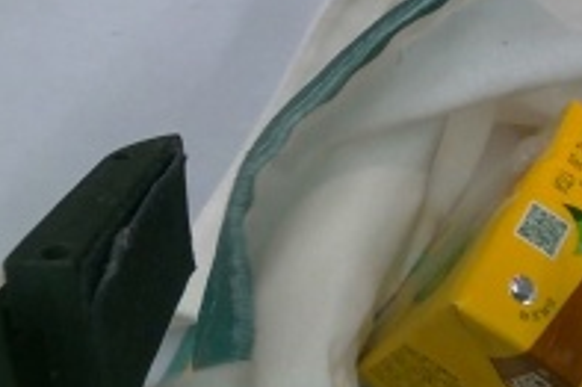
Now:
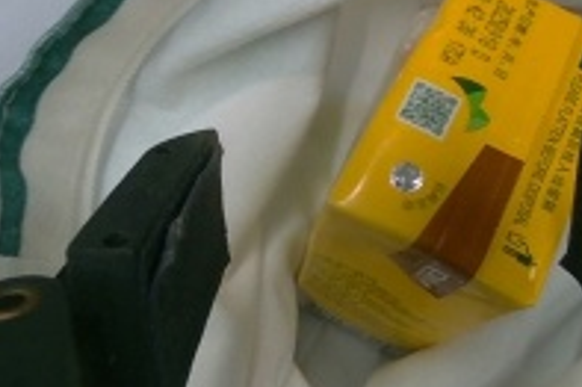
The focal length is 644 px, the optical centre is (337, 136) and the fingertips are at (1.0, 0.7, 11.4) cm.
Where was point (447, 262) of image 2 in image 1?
[554, 373]
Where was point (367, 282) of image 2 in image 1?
[447, 379]
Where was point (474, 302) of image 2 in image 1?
out of view
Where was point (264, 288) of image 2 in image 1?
[338, 369]
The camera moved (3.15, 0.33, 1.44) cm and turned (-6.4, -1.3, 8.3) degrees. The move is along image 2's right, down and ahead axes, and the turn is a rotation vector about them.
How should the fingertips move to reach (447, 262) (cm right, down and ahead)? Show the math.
In image 1: (554, 373)
Lens distortion: small
With the camera's turn undone = (554, 373) rotated by (6.4, 1.3, -8.3) degrees = (590, 263)
Disparity in x = 590 − 447 = 143 px
Pixels from centre = 590 − 337 = 253 px
Depth = (focal length × move right − pixels from centre × move ahead) ÷ disparity = (644 × 3.15 − 253 × 1.44) ÷ 143 = (2028.6 − 364.32) ÷ 143 = 1664.28 ÷ 143 = 11.6 cm
Right of the camera = (x − centre x) × depth ÷ focal length = (447 − 337) × 11.6 ÷ 644 = 2.0 cm
Down from the camera = (y − centre y) × depth ÷ focal length = (262 − 136) × 11.6 ÷ 644 = 2.3 cm
Offset = (right, down, depth) − fingertips = (2.0, 2.3, 11.6) − (1.0, 0.7, 11.4) = (1.0, 1.6, 0.2) cm
Between the fingers? maybe
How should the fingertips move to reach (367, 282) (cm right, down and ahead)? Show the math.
In image 1: (447, 379)
Lens distortion: small
With the camera's turn undone = (447, 379) rotated by (6.4, 1.3, -8.3) degrees = (486, 282)
Disparity in x = 486 − 367 = 119 px
Pixels from centre = 486 − 337 = 149 px
Depth = (focal length × move right − pixels from centre × move ahead) ÷ disparity = (644 × 3.15 − 149 × 1.44) ÷ 119 = (2028.6 − 214.56) ÷ 119 = 1814.04 ÷ 119 = 15.2 cm
Right of the camera = (x − centre x) × depth ÷ focal length = (367 − 337) × 15.2 ÷ 644 = 0.7 cm
Down from the camera = (y − centre y) × depth ÷ focal length = (282 − 136) × 15.2 ÷ 644 = 3.4 cm
Offset = (right, down, depth) − fingertips = (0.7, 3.4, 15.2) − (1.0, 0.7, 11.4) = (-0.3, 2.7, 3.8) cm
Between the fingers? no
